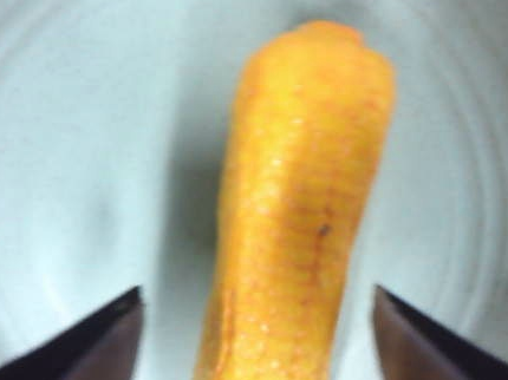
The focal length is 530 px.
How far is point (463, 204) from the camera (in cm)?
15.9
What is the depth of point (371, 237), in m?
0.16
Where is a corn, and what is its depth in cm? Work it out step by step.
Pixel: (312, 110)
Edge pixels: (218, 241), (347, 270)
Size in the image = √((347 − 218)² + (270 − 241)²) = 132 px
Real size ≈ 3.1 cm
Distance from the camera = focal length × real size ÷ size in the image = 530 × 3.1 ÷ 132 = 12.4 cm
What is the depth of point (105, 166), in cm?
15.4
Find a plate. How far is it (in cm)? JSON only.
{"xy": [59, 57], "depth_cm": 14.9}
